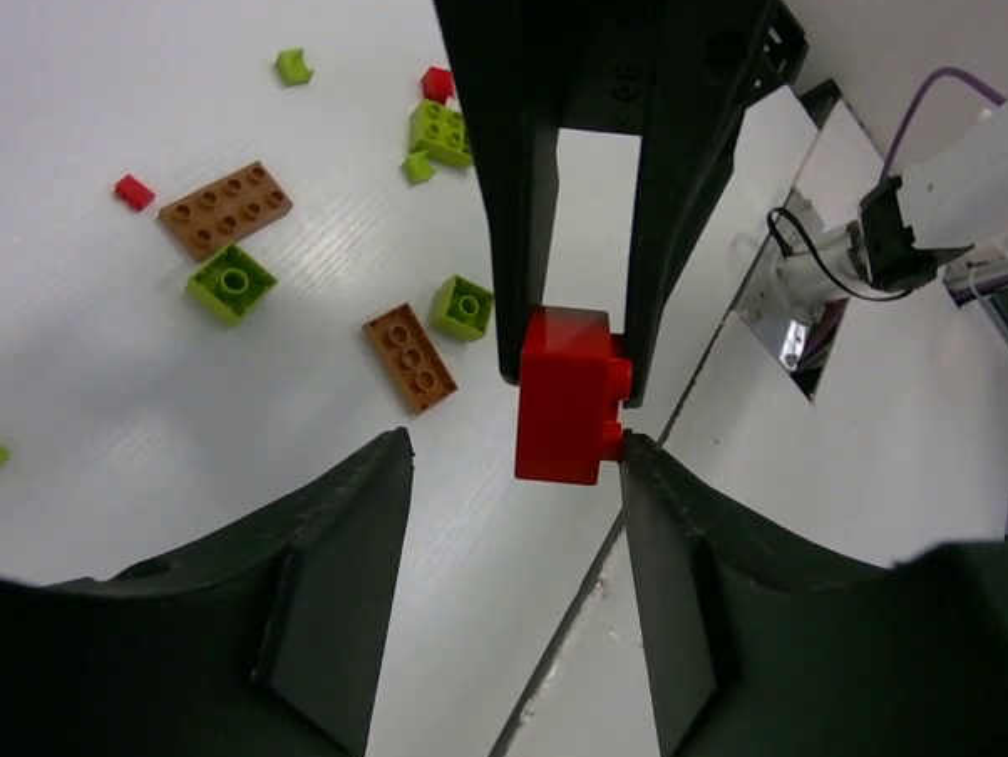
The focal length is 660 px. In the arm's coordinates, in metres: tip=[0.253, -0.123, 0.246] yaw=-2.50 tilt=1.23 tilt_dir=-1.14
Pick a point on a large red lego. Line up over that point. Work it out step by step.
Large red lego: at (575, 367)
Going straight down, the gripper lands at: (512, 449)
Error right in the image ≈ 0.004 m
Error up in the image ≈ 0.014 m
Image right, in the arm's axes = (cos(yaw), sin(yaw)) = (cos(-2.50), sin(-2.50)) = (-0.801, -0.598)
Image up, in the arm's axes = (-sin(yaw), cos(yaw)) = (0.598, -0.801)
Move = error right × image right + error up × image up = 0.004 × (-0.801, -0.598) + 0.014 × (0.598, -0.801) = (0.005, -0.014) m
New position = tip + move = (0.253, -0.123) + (0.005, -0.014) = (0.258, -0.137) m
Distance to move = √(0.005² + (-0.014)²) = 0.015 m
Already lined up (within 0.02 m)? 0.015 < 0.02, so yes
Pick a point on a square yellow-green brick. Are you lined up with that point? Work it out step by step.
Square yellow-green brick: at (437, 133)
Going straight down, the gripper lands at: (512, 449)
Error right in the image ≈ 0.064 m (measured in the arm's xy plane; from this camera angle, the point appears left of the landing spot)
Error up in the image ≈ 0.252 m
Image right, in the arm's axes = (cos(yaw), sin(yaw)) = (cos(-2.50), sin(-2.50)) = (-0.801, -0.598)
Image up, in the arm's axes = (-sin(yaw), cos(yaw)) = (0.598, -0.801)
Move = error right × image right + error up × image up = 0.064 × (-0.801, -0.598) + 0.252 × (0.598, -0.801) = (0.099, -0.240) m
New position = tip + move = (0.253, -0.123) + (0.099, -0.240) = (0.352, -0.363) m
Distance to move = √(0.099² + (-0.240)²) = 0.260 m
Lined up (within 0.02 m)? 0.260 ≥ 0.02, so no
